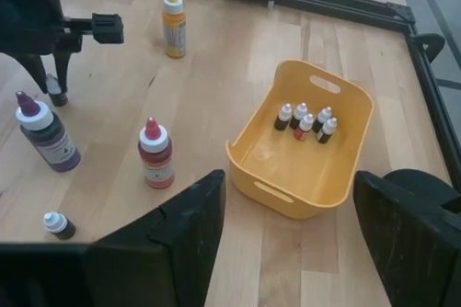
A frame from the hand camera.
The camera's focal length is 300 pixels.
Depth from the camera, the yellow bottle @ <174, 17> as reference: is the red bottle @ <154, 145> farther or closer?
Answer:
Closer
Is the larger purple bottle @ <41, 126> sitting left or right of the red bottle @ <154, 145> in the photo?
Answer:
Left
Toward which side of the frame must the yellow bottle @ <174, 17> be moved to get to the larger purple bottle @ <41, 126>? Say left or right.
Answer:
Left
Left or right: which way does the yellow tray @ <291, 173> travel to reach the red bottle @ <154, 145> in this shot?
Answer:
Left
Relative to the photo, should the yellow tray @ <291, 173> be pushed down or up so it arrives at the yellow bottle @ <174, 17>?
Answer:
Up
Looking from the yellow tray @ <291, 173> in the image, is the larger purple bottle @ <41, 126> up or down?
Answer:
Up
To get to the yellow bottle @ <174, 17>, what vertical direction in the photo does the red bottle @ <154, 145> need to move in?
Answer:
Up
Relative to the yellow bottle @ <174, 17>, is the larger purple bottle @ <41, 126> closer to or farther from the camera?
Answer:
Closer
